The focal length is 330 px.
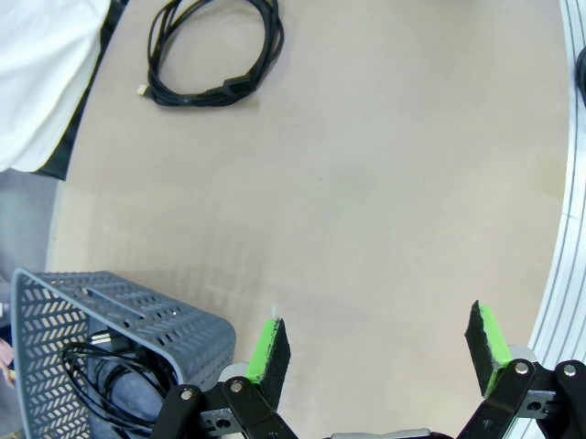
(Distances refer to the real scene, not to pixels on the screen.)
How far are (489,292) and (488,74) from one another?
22.4 cm

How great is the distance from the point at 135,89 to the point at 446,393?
0.504 metres

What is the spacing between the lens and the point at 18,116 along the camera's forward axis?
0.993 feet

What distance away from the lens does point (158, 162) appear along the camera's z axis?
353 millimetres

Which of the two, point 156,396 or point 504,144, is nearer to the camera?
point 504,144

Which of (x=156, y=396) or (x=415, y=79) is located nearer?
(x=415, y=79)

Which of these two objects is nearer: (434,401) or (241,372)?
(241,372)

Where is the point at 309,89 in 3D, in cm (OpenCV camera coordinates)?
(1.6, -13.9, 32.0)

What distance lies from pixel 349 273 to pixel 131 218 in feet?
0.834

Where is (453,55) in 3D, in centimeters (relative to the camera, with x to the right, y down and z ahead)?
(16.9, -17.9, 29.0)

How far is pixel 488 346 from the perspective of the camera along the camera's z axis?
0.097m

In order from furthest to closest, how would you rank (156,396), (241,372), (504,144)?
(156,396), (504,144), (241,372)

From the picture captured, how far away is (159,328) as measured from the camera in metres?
0.249

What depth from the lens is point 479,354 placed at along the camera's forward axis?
0.106m

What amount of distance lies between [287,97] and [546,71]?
29.9 cm

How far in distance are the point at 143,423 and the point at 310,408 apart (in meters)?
0.214

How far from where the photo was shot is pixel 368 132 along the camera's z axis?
307mm

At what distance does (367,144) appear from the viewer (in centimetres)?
30.7

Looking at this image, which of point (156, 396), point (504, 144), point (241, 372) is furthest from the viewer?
point (156, 396)

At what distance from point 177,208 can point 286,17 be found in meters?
0.249

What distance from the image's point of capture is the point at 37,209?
1.555 m

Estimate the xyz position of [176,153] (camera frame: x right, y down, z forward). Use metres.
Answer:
(-0.131, -0.080, 0.349)

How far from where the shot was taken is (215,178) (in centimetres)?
33.8
